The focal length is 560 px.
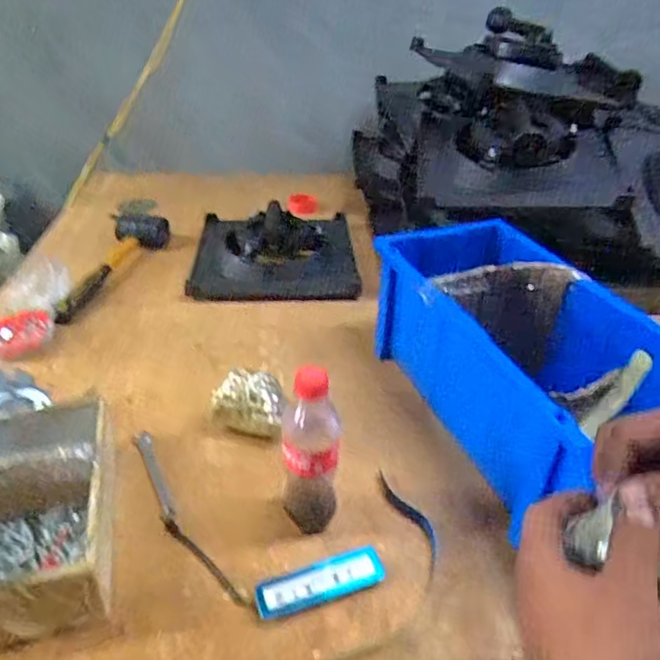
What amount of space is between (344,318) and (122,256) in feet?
1.477

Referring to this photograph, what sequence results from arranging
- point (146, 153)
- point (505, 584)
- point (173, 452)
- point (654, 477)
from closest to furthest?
1. point (654, 477)
2. point (505, 584)
3. point (173, 452)
4. point (146, 153)

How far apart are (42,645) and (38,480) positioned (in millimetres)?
136

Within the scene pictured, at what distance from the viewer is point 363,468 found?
0.638 m

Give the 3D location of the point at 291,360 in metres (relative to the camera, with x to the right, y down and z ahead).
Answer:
(-0.054, 0.042, 0.778)

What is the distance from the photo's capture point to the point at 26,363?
75.2 cm

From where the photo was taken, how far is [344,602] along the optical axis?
52.5cm

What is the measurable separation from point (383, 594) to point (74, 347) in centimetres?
54.1

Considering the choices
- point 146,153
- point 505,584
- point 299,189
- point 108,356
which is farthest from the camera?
point 146,153

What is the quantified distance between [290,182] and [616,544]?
106.4cm

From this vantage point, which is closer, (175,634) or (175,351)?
(175,634)

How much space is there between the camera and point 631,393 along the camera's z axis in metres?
0.633

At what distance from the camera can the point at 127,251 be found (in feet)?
3.390

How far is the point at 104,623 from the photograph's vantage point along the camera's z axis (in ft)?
1.631

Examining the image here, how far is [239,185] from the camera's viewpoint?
127.5cm

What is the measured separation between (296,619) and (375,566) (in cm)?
8.5

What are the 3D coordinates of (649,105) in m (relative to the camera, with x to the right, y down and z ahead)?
(0.758, -0.535, 1.349)

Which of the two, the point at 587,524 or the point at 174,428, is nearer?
the point at 587,524

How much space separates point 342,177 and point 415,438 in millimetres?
689

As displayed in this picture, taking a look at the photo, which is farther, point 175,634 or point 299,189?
point 299,189

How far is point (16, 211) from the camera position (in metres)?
1.316

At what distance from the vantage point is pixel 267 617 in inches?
19.75

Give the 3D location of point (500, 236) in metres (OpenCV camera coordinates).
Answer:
(0.232, -0.128, 0.773)
